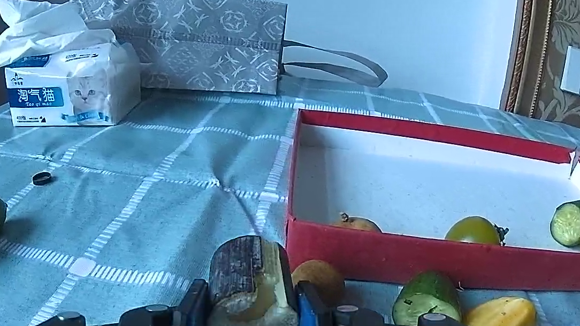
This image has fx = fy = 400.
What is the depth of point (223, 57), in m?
0.466
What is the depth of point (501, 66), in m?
0.604
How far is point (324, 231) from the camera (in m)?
0.189
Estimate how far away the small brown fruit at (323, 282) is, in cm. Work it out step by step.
Real span ≈ 2.5 cm
Edges: (298, 266), (343, 294)
Apparent span = sqrt((343 - 298)^2 + (294 - 266)^2) = 53 px
Distance = focal length * real span / apparent span = 400 * 2.5 / 53 = 18.9 cm
